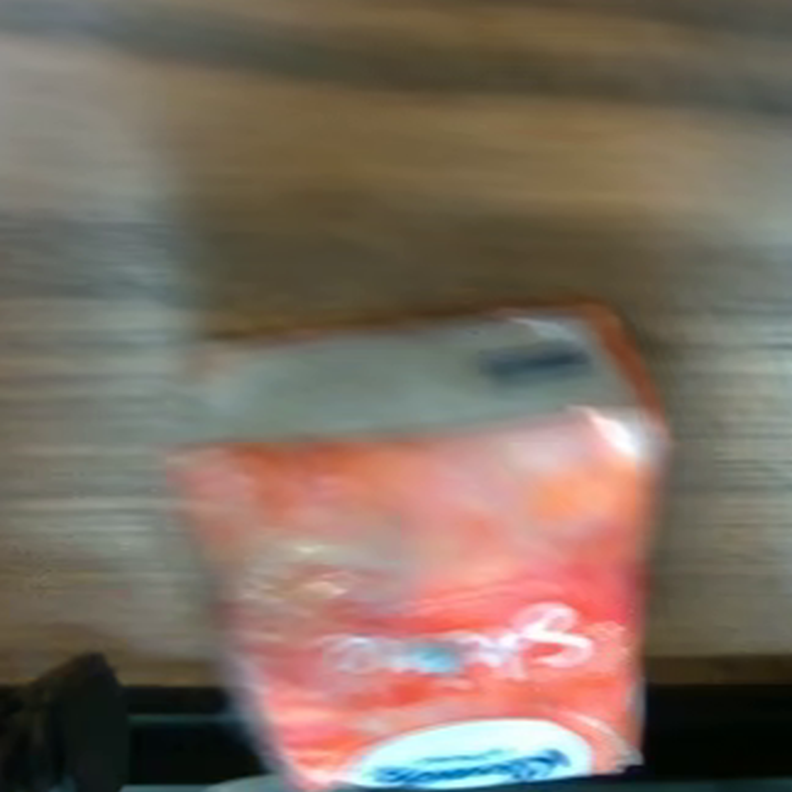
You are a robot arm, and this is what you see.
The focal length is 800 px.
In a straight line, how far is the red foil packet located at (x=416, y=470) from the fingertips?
3.1 centimeters.
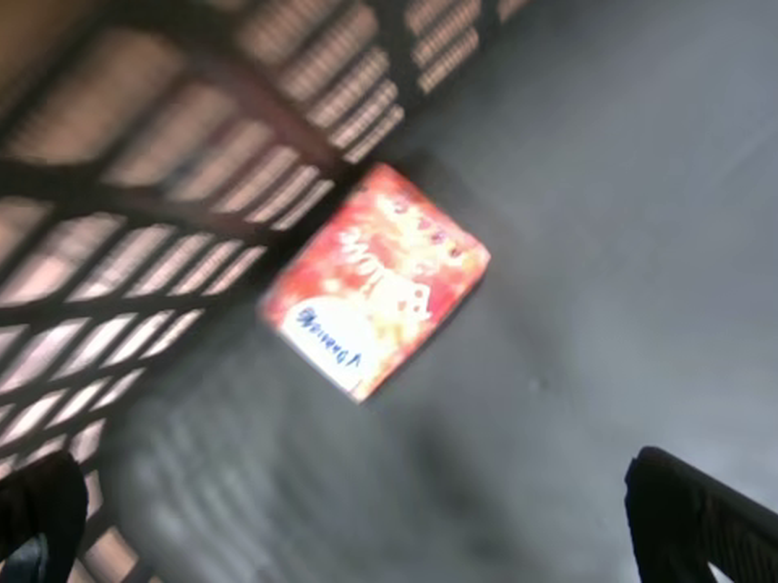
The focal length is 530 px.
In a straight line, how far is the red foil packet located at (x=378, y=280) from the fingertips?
10.4 centimeters.
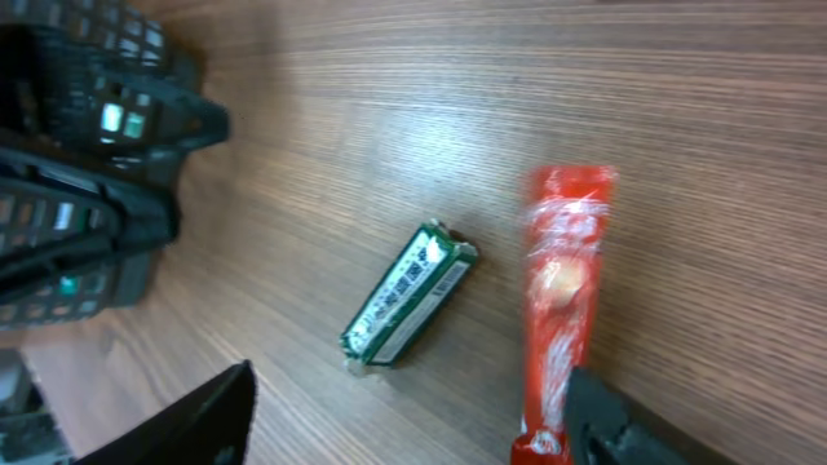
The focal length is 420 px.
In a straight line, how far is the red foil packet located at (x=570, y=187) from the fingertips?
13.9 centimeters.
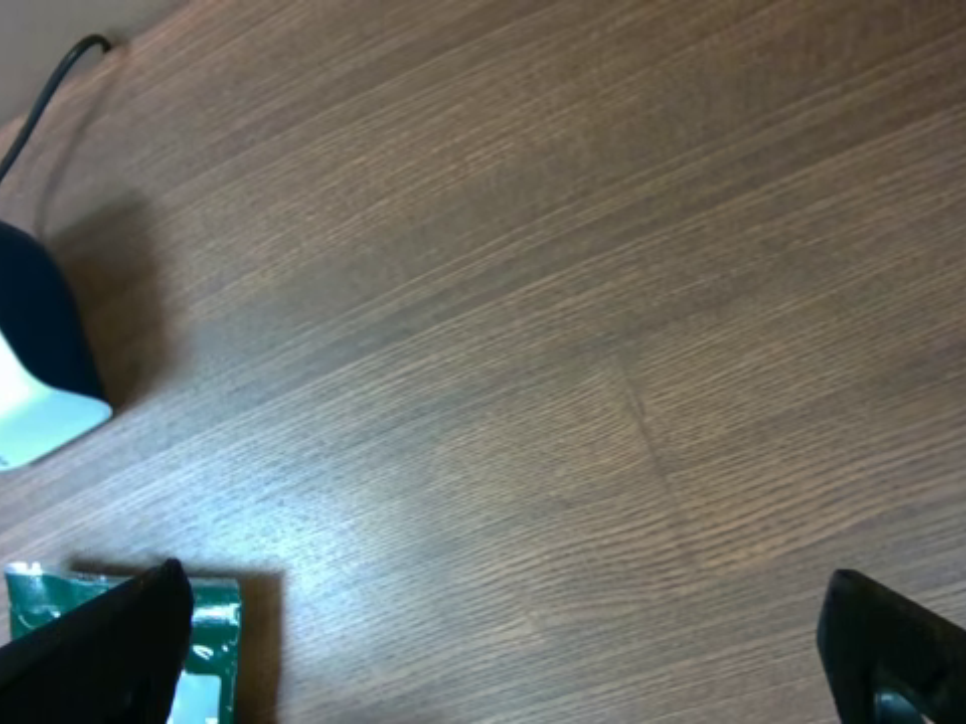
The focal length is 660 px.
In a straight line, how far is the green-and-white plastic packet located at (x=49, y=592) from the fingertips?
33.5 centimeters.
